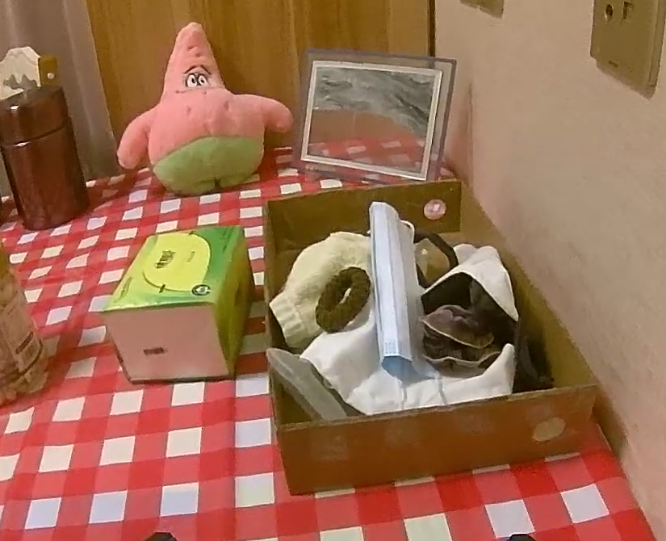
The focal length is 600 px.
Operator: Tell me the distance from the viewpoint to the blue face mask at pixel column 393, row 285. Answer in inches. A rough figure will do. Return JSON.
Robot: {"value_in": 18}
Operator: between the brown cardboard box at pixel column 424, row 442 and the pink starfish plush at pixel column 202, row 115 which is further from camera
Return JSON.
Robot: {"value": "pink starfish plush"}
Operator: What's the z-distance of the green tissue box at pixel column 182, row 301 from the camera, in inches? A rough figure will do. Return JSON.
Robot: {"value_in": 18}
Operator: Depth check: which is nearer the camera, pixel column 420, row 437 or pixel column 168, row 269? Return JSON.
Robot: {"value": "pixel column 420, row 437"}
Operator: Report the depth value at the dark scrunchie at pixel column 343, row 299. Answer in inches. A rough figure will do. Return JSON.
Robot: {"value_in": 19}
